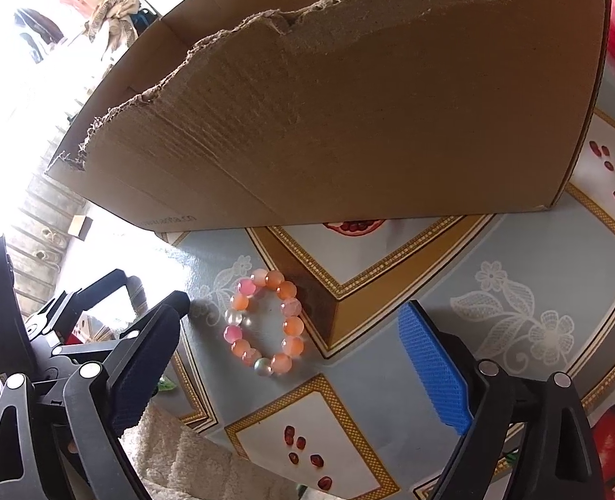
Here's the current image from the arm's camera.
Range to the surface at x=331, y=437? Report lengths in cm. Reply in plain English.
The estimated depth of the surface at x=331, y=437 from the camera is 11.9 centimetres.
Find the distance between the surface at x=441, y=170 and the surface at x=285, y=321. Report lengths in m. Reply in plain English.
The straight-line distance between the surface at x=441, y=170 and the surface at x=285, y=321 is 0.103 metres.
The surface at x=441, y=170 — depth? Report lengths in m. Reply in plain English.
The distance between the lens and the surface at x=441, y=170 is 0.104 metres.
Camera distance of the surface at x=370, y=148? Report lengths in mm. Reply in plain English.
Along the camera's viewing axis, the surface at x=370, y=148 is 102 millimetres out.
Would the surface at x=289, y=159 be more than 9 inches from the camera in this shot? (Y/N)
N
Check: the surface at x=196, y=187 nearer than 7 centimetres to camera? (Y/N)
N
